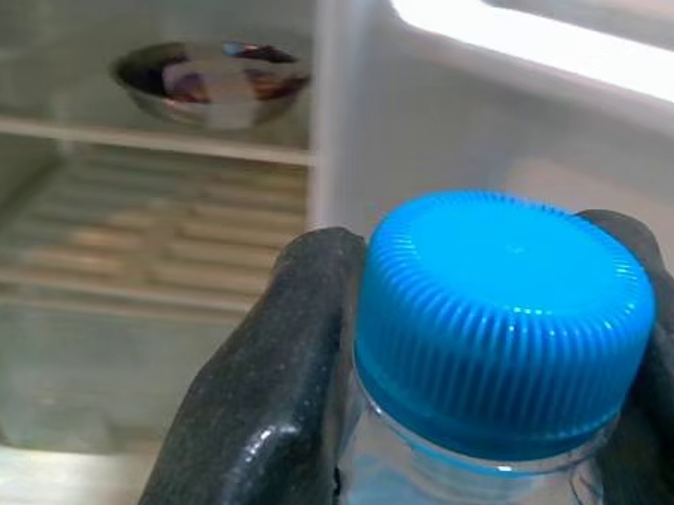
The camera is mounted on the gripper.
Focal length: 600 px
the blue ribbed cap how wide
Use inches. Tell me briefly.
From the image, the width of the blue ribbed cap is estimated at 1.2 in.

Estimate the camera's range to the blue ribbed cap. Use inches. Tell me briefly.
Relative to the camera, the blue ribbed cap sits at a depth of 2.3 in.

